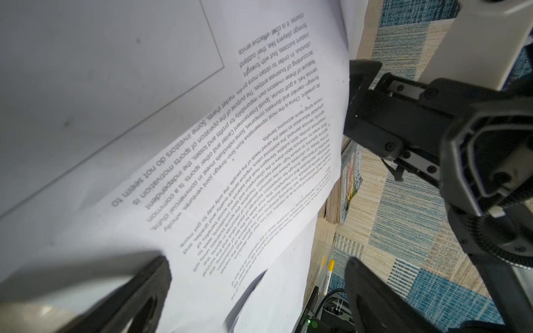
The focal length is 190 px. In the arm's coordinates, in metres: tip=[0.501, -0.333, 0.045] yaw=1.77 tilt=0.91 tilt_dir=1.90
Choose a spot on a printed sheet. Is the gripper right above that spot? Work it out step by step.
Printed sheet: pixel (259, 161)
Where the gripper would land: (210, 236)
Offset right in the image ≈ 0.046 m
Offset up in the image ≈ 0.032 m
Image right, in the arm's axes = (cos(yaw), sin(yaw)) = (cos(1.77), sin(1.77)) = (-0.198, 0.980)
Image up, in the arm's axes = (-sin(yaw), cos(yaw)) = (-0.980, -0.198)
Move = offset right × image right + offset up × image up = 0.046 × (-0.198, 0.980) + 0.032 × (-0.980, -0.198) = (-0.040, 0.039) m
Target = tip + move = (0.501, -0.333) + (-0.040, 0.039) = (0.461, -0.294) m
Length of the move = √((-0.040)² + 0.039²) = 0.056 m
Lined up (within 0.02 m)? 0.056 ≥ 0.02, so no
